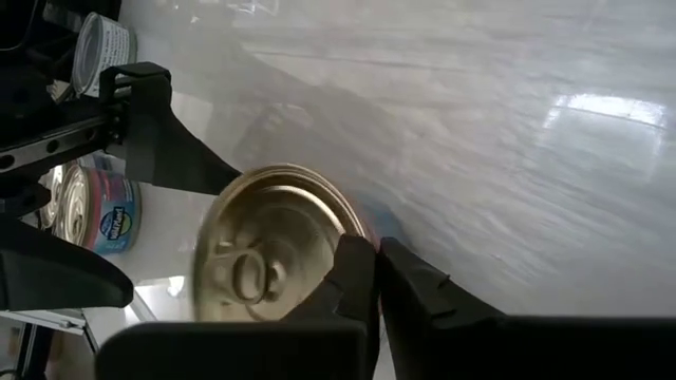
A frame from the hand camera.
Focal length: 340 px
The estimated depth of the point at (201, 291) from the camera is one hundred thirty-one millimetres.
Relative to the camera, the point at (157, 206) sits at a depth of two hundred eighty-eight millimetres.
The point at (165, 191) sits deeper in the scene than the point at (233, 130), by fifty-five millimetres.
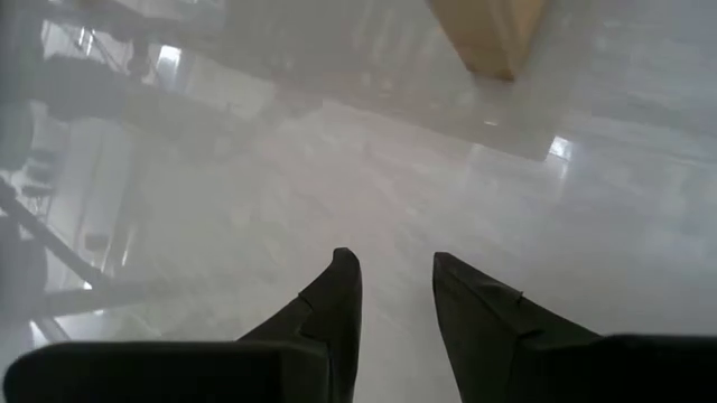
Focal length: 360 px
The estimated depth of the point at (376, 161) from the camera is one hundred sixty-four millimetres.
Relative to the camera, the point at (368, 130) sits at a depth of one hundred sixty-seven millimetres.
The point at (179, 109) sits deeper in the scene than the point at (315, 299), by one hundred sixty-eight millimetres.
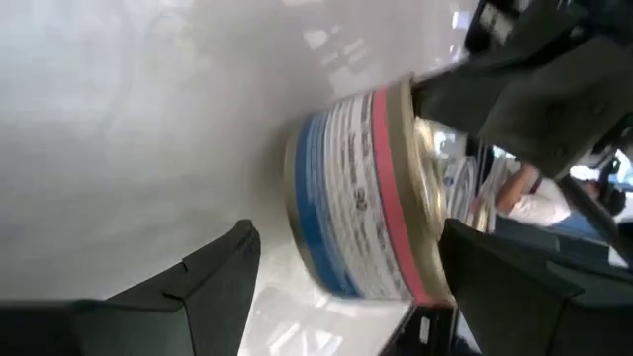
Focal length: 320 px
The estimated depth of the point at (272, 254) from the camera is one hundred forty-three millimetres.
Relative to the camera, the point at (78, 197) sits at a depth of seventy-seven millimetres.
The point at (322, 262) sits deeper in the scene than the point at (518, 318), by forty-five millimetres.
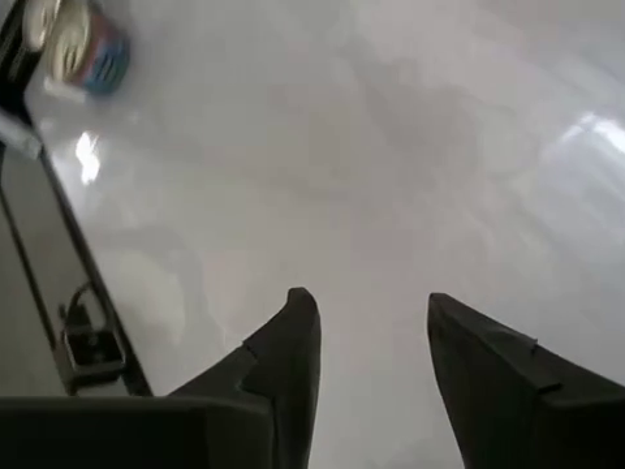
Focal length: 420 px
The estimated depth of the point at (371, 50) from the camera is two hundred seventy-seven millimetres.
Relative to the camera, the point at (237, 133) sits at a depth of three hundred forty-three millimetres.
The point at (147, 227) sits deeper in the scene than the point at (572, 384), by three hundred forty-two millimetres.
